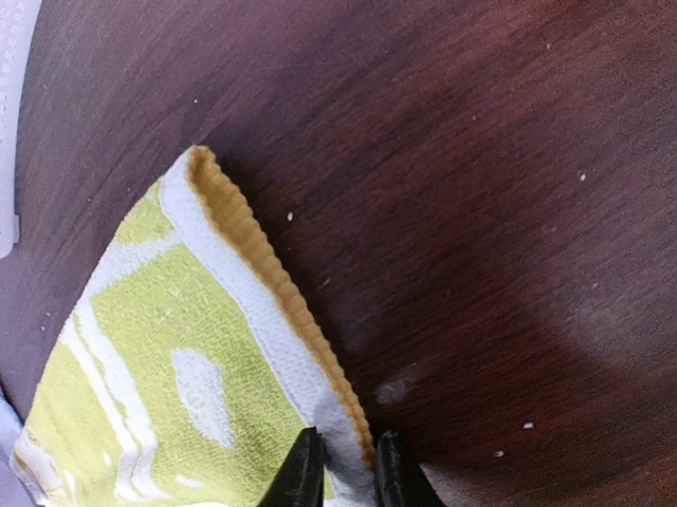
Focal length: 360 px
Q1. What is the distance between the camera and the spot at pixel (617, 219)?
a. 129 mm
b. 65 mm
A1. b. 65 mm

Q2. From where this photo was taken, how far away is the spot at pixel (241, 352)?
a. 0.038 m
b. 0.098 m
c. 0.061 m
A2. b. 0.098 m

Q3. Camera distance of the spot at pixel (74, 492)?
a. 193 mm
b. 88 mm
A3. a. 193 mm

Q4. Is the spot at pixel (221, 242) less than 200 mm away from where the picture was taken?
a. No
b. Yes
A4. b. Yes

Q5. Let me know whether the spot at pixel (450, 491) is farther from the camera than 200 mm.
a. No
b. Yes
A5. a. No

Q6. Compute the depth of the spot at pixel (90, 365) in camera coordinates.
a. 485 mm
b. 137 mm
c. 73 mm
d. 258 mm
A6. b. 137 mm

